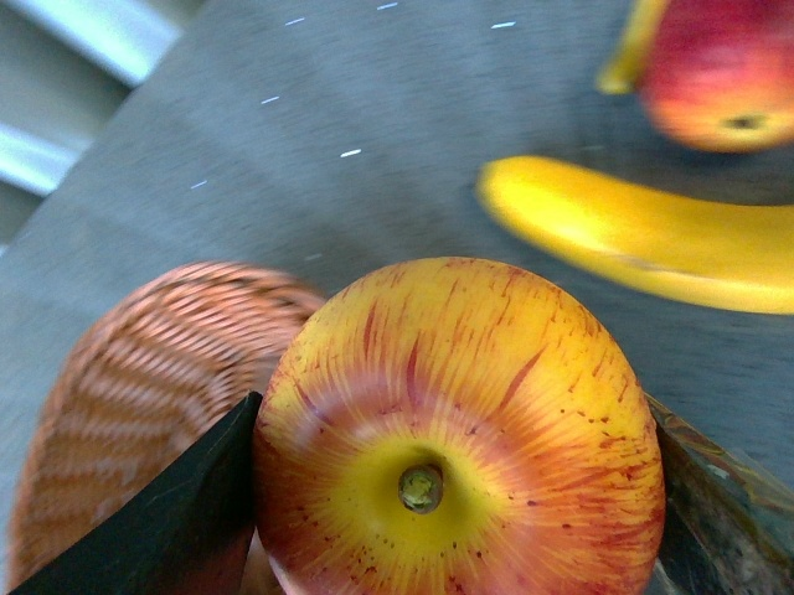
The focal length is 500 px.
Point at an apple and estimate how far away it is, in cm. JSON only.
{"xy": [455, 430], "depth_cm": 7.1}
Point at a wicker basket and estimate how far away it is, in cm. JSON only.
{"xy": [200, 337], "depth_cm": 27.4}
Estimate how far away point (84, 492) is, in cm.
25.4
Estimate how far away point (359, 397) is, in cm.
7.4
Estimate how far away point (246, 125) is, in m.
0.374
